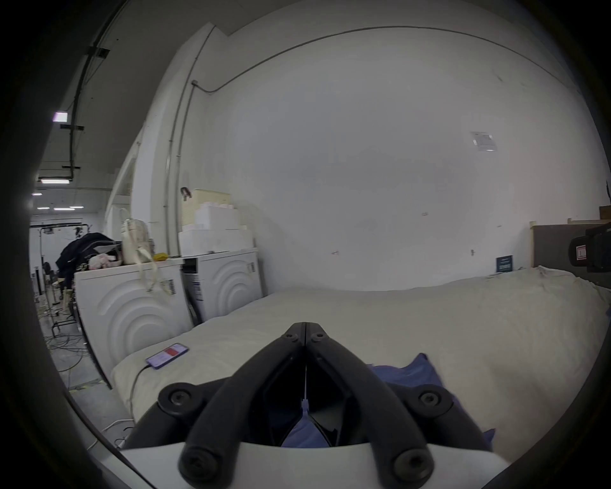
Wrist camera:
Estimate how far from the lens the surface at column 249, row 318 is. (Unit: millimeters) That's 803 millimeters.
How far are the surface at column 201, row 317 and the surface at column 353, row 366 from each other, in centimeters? It comes to 109 centimeters.
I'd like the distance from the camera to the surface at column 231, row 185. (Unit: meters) It's 1.62 meters away.
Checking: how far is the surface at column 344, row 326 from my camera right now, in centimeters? Looks like 65 centimeters.
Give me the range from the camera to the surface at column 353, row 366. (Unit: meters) 0.06 meters, roughly.
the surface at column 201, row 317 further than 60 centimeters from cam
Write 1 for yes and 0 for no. 1
